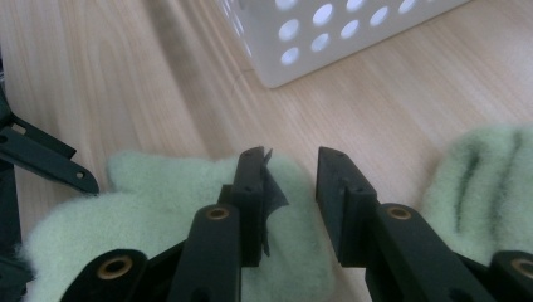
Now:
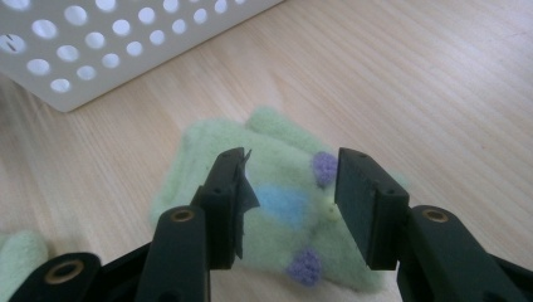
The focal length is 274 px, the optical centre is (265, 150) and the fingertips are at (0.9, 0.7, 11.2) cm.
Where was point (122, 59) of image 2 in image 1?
[359, 29]
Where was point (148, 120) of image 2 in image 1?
[375, 110]
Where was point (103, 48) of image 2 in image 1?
[355, 13]
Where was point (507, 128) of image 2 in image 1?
out of view
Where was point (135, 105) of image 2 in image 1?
[353, 88]
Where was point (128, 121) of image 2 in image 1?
[348, 108]
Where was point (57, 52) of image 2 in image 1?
[314, 14]
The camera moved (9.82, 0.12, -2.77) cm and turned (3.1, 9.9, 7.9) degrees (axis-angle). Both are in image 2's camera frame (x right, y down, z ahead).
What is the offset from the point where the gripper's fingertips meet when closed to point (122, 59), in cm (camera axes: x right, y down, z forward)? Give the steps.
Same point in image 1: (359, 29)
Lens distortion: small
Corrected for the turn = (359, 29) rotated by (-3.1, -9.9, -7.9) degrees = (292, 43)
Parallax in x = 292 - 122 = 170 px
Pixels from centre = 292 - 265 = 27 px
Depth = (focal length * move right - pixels from centre * move ahead) / parallax = (274 * 9.82 - 27 * (-2.77)) / 170 = (2690.68 - (-74.79)) / 170 = 2765.47 / 170 = 16.3 cm
Right of the camera = (x - centre x) * depth / focal length = (122 - 265) * 16.3 / 274 = -8.5 cm
Down from the camera = (y - centre y) * depth / focal length = (59 - 150) * 16.3 / 274 = -5.4 cm
From the fingertips = (right, down, depth) - fingertips = (-8.5, -5.4, 16.3) - (0.9, 0.7, 11.2) = (-9.4, -6.1, 5.1) cm
Between the fingers? no
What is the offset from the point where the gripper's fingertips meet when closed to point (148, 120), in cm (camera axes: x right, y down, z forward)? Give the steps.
Same point in image 1: (375, 110)
Lens distortion: small
Corrected for the turn = (375, 110) rotated by (-3.1, -9.9, -7.9) degrees = (318, 116)
Parallax in x = 318 - 148 = 170 px
Pixels from centre = 318 - 265 = 53 px
Depth = (focal length * move right - pixels from centre * move ahead) / parallax = (274 * 9.82 - 53 * (-2.77)) / 170 = (2690.68 - (-146.81)) / 170 = 2837.49 / 170 = 16.7 cm
Right of the camera = (x - centre x) * depth / focal length = (148 - 265) * 16.7 / 274 = -7.1 cm
Down from the camera = (y - centre y) * depth / focal length = (120 - 150) * 16.7 / 274 = -1.8 cm
From the fingertips = (right, down, depth) - fingertips = (-7.1, -1.8, 16.7) - (0.9, 0.7, 11.2) = (-8.0, -2.5, 5.5) cm
Between the fingers? no
